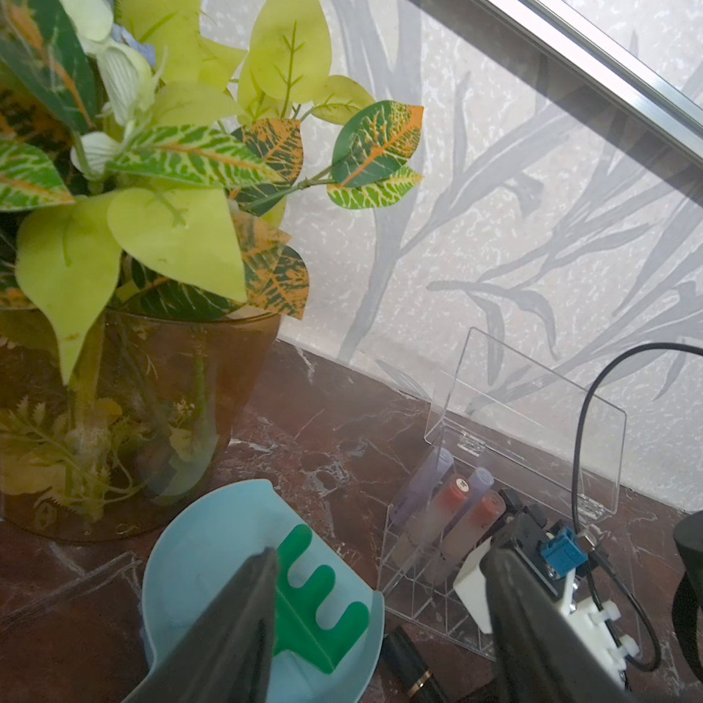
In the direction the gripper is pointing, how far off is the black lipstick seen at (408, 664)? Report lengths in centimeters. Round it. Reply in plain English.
8 centimetres in the pointing direction.
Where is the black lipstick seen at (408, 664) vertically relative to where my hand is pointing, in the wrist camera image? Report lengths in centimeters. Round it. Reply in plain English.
Just 20 centimetres down.
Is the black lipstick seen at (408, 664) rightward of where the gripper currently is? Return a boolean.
True
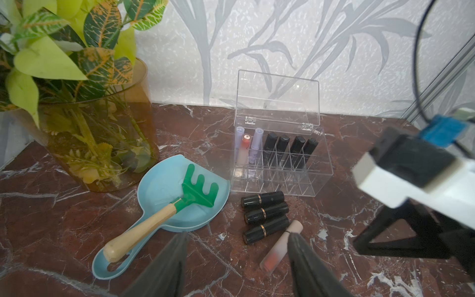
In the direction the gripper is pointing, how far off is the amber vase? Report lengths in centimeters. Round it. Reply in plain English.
15 centimetres in the pointing direction.
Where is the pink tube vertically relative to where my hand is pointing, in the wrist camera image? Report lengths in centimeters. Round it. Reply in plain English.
Just 15 centimetres down.
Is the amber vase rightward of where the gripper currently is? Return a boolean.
False
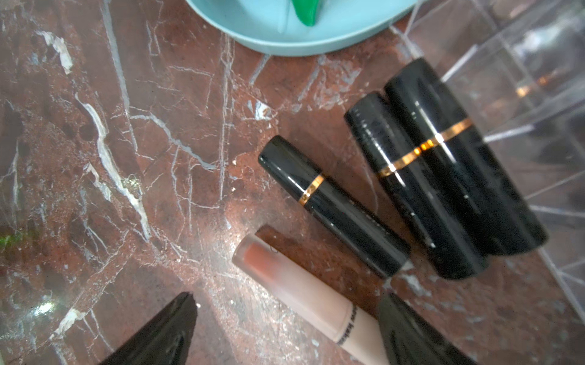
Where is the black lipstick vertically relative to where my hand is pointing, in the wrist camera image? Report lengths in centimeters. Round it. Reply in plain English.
Just 4 centimetres up.
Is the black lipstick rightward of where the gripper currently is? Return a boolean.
True
